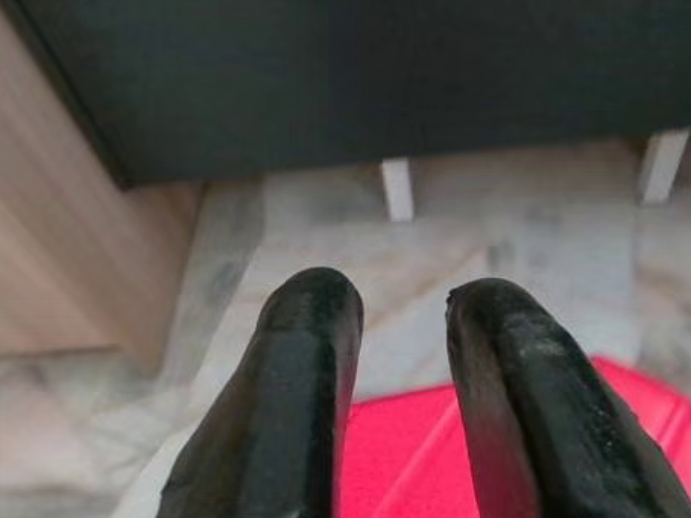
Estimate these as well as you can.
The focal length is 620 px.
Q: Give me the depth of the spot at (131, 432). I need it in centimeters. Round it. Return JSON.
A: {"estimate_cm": 86}
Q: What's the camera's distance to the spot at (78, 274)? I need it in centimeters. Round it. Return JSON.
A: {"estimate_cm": 75}
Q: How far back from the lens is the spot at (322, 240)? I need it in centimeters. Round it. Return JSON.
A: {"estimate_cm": 102}
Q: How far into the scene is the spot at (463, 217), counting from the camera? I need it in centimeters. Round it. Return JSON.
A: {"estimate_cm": 100}
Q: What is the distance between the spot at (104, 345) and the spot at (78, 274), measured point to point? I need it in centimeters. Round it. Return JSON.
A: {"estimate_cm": 14}
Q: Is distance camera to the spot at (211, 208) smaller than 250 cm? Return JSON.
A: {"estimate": true}
